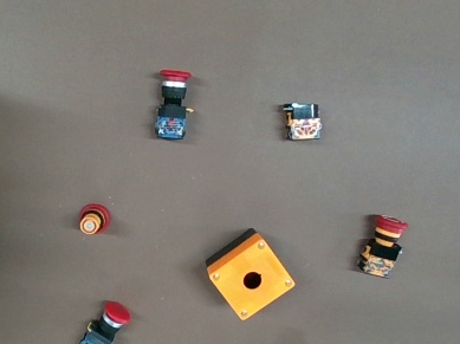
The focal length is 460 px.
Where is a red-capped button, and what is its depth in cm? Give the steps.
Pixel: (114, 311)
Edges: (107, 302), (128, 323)
Span in the image = sqrt((128 - 107)^2 + (323 - 302)^2) = 30 px
Real span: about 3.8 cm
Depth = focal length * real span / span in the image = 460 * 3.8 / 30 = 58.3 cm
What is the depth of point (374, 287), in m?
0.612
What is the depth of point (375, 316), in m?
0.621
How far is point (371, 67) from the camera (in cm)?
55.1
